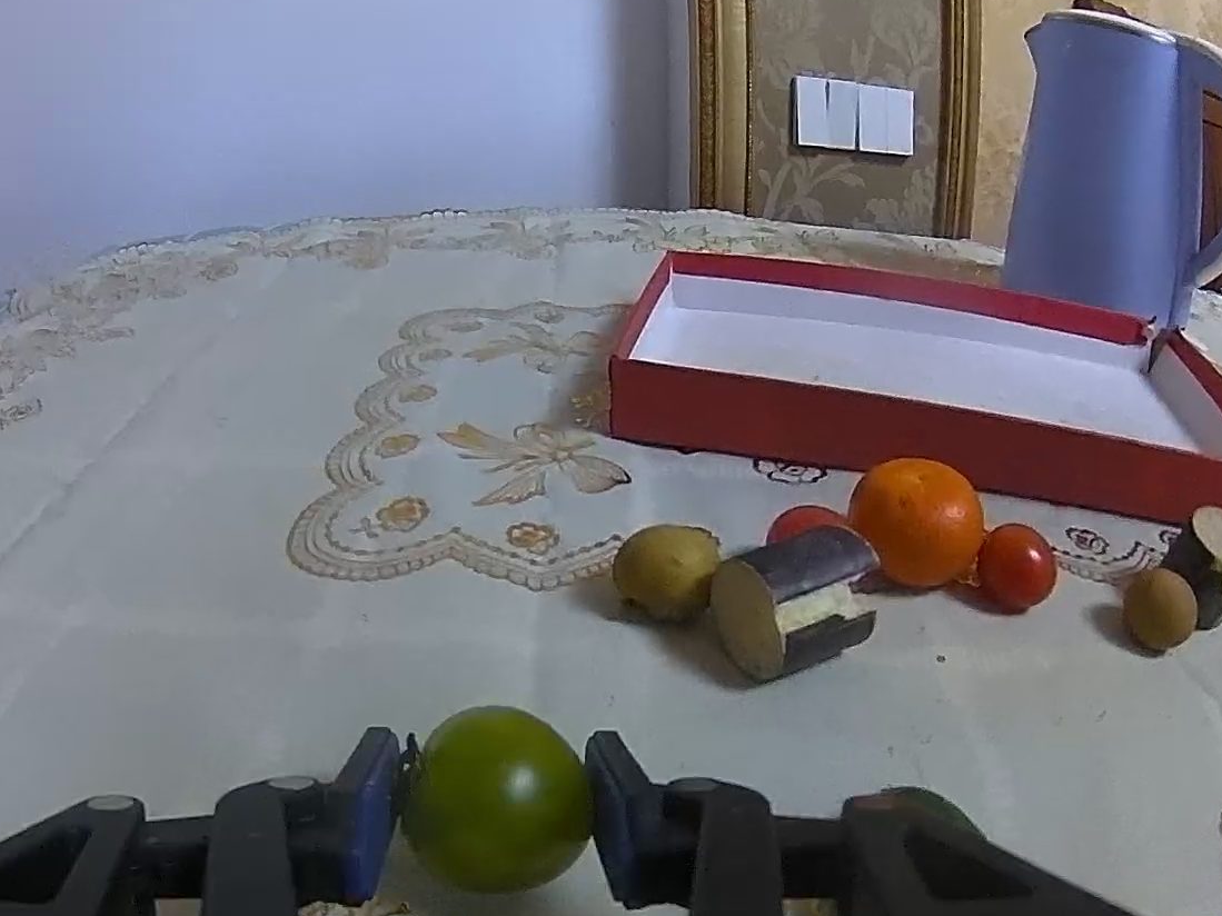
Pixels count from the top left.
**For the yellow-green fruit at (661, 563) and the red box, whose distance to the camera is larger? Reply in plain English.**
The red box is the more distant one.

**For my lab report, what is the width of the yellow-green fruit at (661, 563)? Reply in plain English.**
About 1.1 inches.

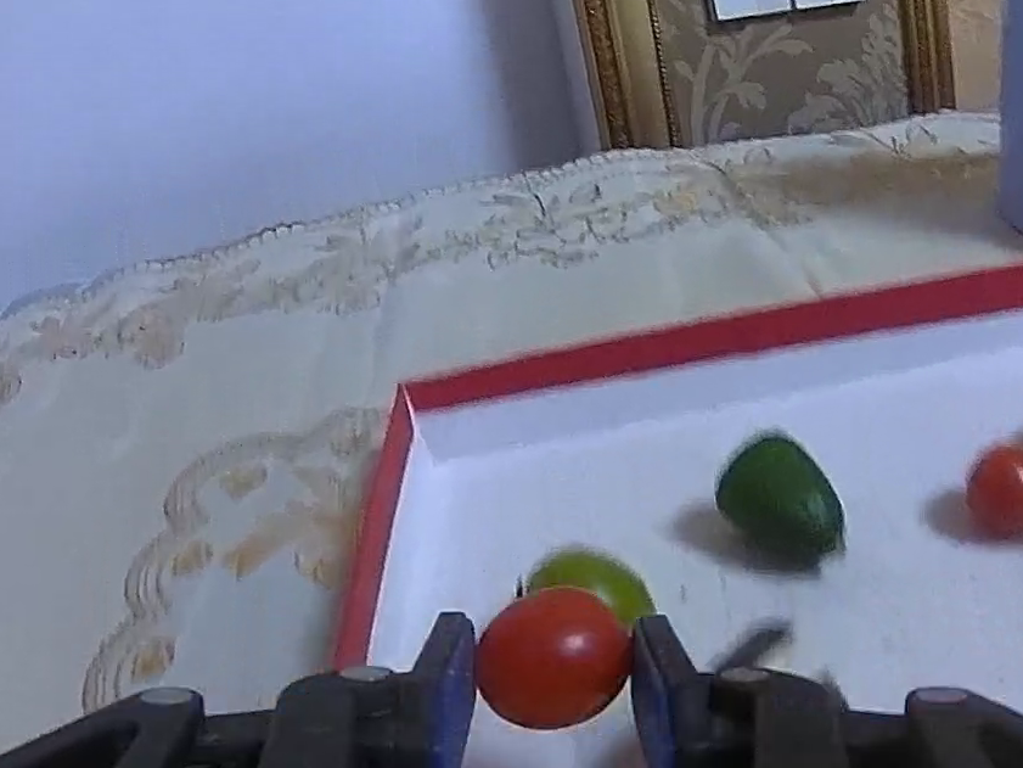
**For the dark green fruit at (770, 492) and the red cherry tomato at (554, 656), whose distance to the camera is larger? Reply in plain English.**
The dark green fruit is the more distant one.

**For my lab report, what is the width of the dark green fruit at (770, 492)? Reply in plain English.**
About 1.6 inches.

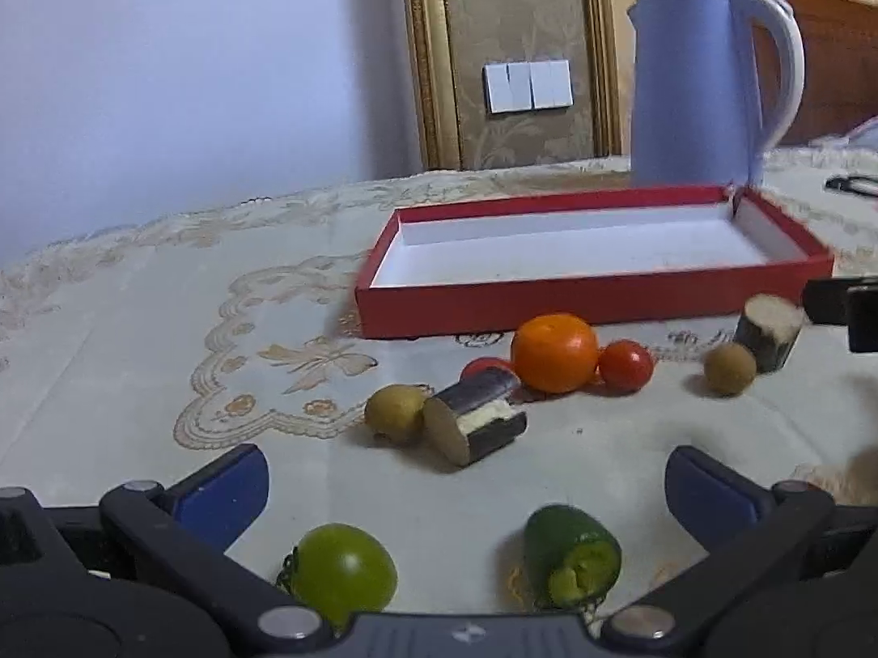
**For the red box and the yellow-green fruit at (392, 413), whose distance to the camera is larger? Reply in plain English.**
The red box is the more distant one.

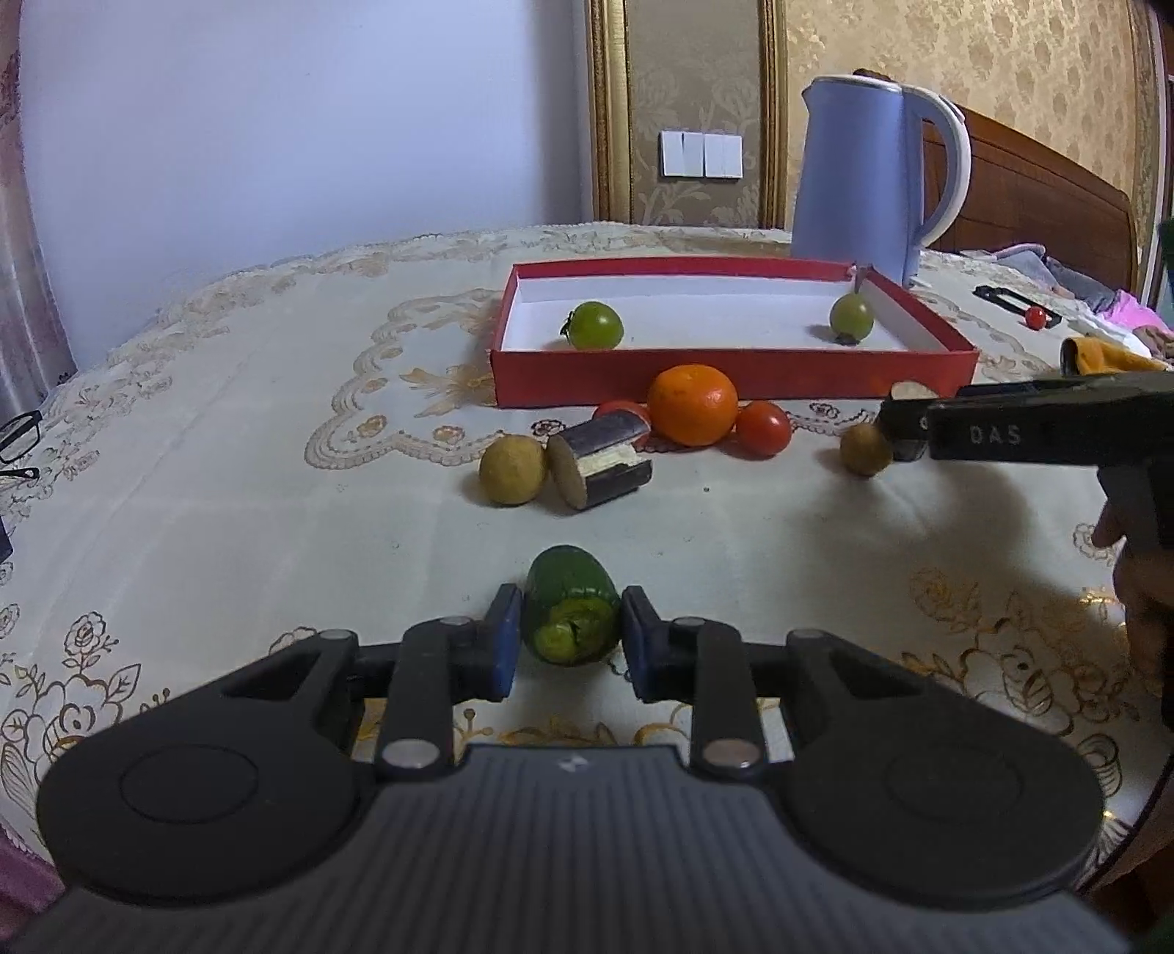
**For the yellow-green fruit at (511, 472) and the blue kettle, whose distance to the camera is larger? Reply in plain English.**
The blue kettle is the more distant one.

